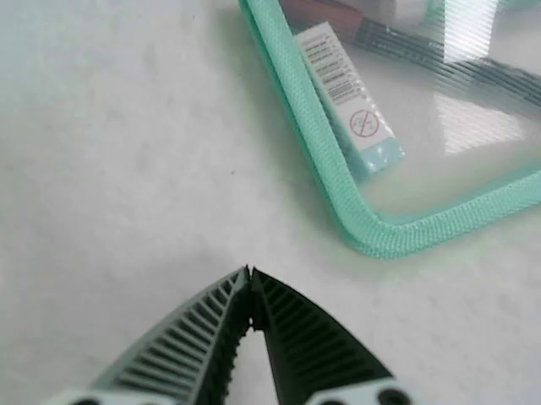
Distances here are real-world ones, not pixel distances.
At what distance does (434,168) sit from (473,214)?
3.2cm

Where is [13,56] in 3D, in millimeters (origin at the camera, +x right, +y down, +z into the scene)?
(-129, -74, 191)

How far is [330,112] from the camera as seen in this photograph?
19.2 centimetres

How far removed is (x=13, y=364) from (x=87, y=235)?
6.3 cm

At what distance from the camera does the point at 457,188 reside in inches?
7.67

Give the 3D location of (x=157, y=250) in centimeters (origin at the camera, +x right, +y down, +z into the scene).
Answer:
(-5.2, 2.1, 17.7)

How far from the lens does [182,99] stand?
7.53 inches

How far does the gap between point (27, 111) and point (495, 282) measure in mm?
240

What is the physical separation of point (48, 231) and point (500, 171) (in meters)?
0.22

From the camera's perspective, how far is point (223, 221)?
181 millimetres

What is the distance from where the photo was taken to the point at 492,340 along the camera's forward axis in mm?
178

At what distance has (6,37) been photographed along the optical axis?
192 mm

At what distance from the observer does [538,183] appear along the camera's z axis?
18.2 cm

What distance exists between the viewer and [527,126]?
202mm

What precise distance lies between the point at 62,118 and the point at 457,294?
207 mm

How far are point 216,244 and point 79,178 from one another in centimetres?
7.2

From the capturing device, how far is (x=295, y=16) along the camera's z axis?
0.684 feet

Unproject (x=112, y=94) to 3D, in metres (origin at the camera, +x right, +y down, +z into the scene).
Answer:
(-0.078, -0.054, 0.190)
